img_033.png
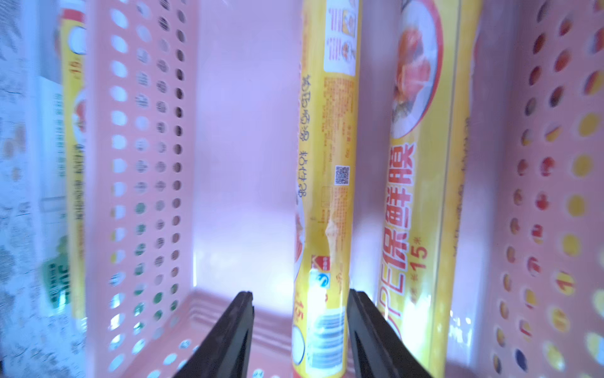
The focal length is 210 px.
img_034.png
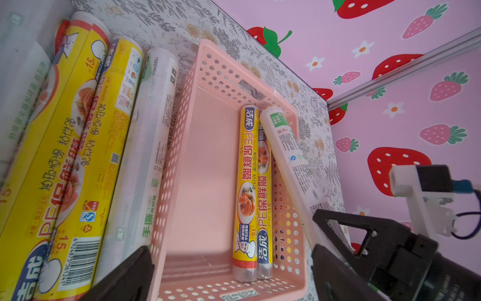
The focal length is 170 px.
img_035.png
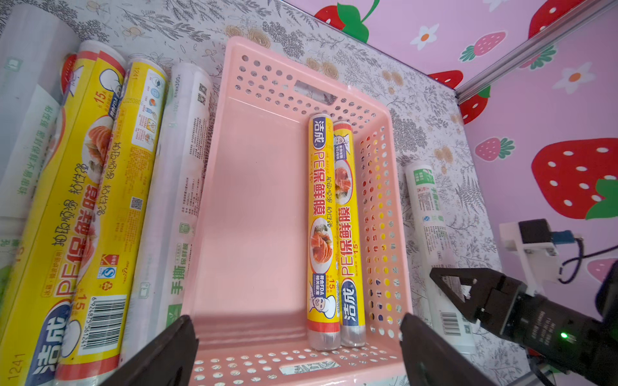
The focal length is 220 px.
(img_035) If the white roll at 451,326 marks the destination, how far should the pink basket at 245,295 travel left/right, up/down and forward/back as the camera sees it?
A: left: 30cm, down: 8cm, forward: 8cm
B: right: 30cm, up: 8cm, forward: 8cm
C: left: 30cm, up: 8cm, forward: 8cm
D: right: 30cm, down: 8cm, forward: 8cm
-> D
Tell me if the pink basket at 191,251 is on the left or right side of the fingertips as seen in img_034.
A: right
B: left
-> B
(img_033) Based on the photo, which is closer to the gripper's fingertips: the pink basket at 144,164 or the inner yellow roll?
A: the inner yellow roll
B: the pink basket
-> A
